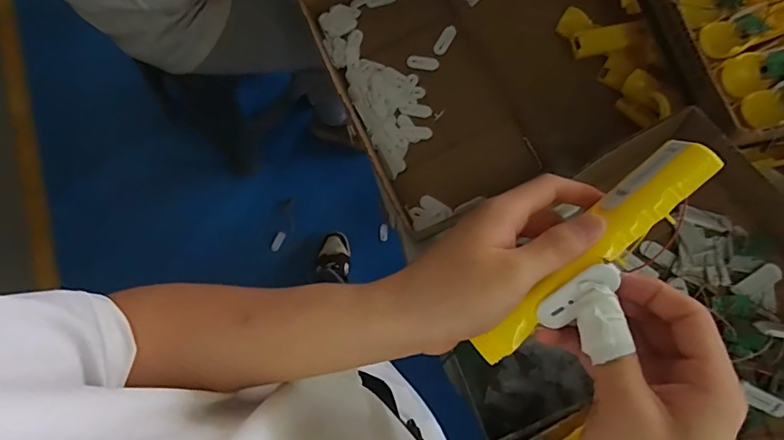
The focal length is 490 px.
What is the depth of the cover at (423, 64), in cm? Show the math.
Endpoints: (406, 61), (439, 65)
Actual size ≈ 5.2 cm
Size in the image = √((439 − 406)² + (65 − 61)²) = 33 px
Depth = focal length × actual size ÷ size in the image = 490 × 5.2 ÷ 33 = 77.2 cm
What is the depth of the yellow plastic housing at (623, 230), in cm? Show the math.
Endpoints: (475, 348), (704, 145)
Actual size ≈ 17.0 cm
Size in the image = √((704 − 475)² + (348 − 145)²) = 306 px
Depth = focal length × actual size ÷ size in the image = 490 × 17.0 ÷ 306 = 27.2 cm
